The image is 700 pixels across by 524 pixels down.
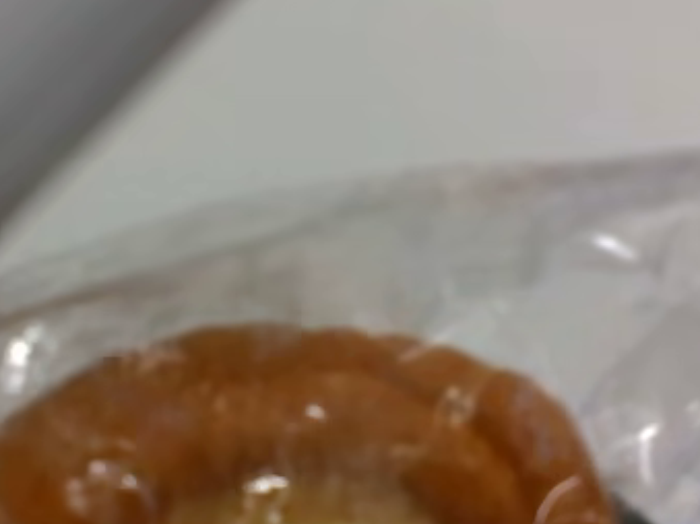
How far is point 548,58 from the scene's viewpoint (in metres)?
0.414

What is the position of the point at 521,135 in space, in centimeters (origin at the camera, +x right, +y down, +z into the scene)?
(5.3, -4.0, 39.8)

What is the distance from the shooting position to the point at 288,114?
402 millimetres

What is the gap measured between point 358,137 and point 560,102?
6.5 centimetres

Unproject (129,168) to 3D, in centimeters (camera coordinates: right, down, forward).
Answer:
(-7.0, -3.0, 39.4)

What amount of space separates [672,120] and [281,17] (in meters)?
0.131

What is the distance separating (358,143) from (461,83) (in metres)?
0.041

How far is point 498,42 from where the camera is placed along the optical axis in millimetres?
417

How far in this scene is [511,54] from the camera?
41.5 centimetres

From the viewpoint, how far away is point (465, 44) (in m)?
0.417

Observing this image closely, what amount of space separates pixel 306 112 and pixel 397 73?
1.31 inches

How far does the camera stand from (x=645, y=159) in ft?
1.294

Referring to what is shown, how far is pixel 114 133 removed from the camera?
40.4 centimetres

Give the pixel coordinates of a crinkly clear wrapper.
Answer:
[649,322]

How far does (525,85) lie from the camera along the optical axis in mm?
409
